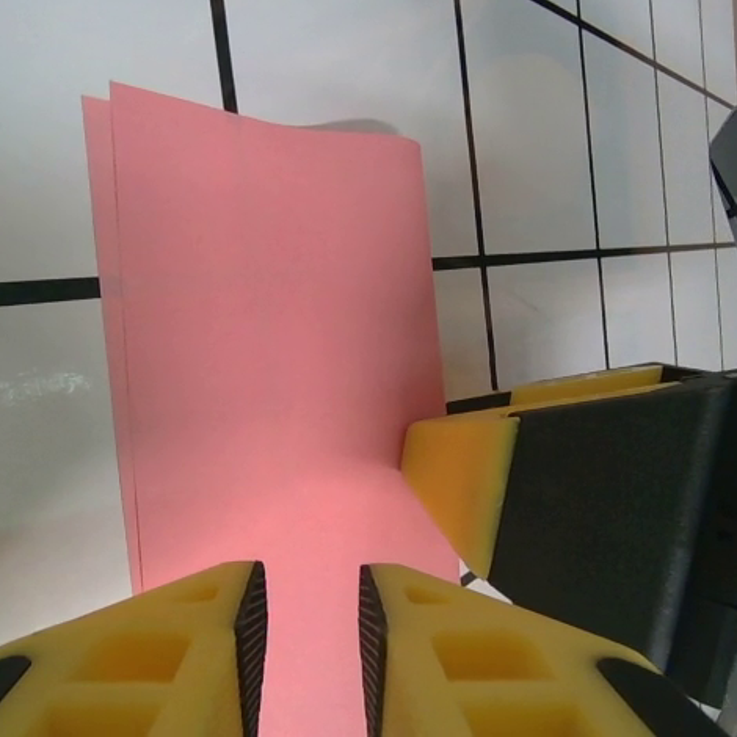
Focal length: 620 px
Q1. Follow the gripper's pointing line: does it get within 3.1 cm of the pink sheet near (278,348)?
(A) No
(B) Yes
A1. (B)

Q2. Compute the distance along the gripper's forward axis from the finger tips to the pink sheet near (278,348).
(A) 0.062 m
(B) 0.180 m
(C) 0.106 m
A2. (A)

